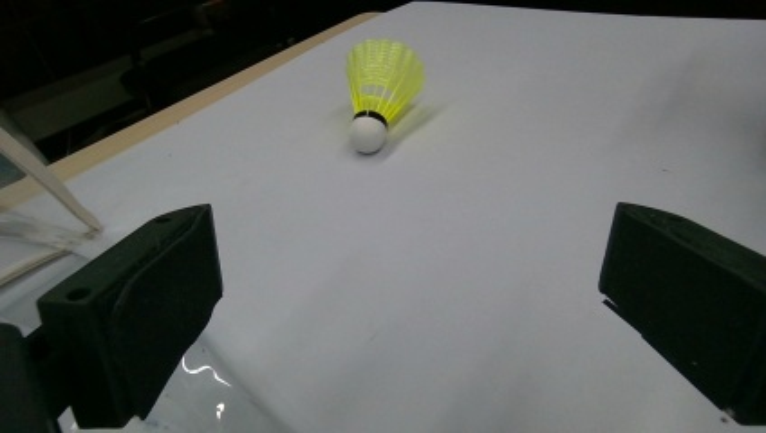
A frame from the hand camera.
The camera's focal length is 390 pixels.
[request] What's the actual width across the yellow plastic shuttlecock?
[reply] 2.0 inches
[request] Quick one: depth of the yellow plastic shuttlecock?
[reply] 11.4 inches
[request] How much length does the yellow plastic shuttlecock have?
[reply] 3.0 inches
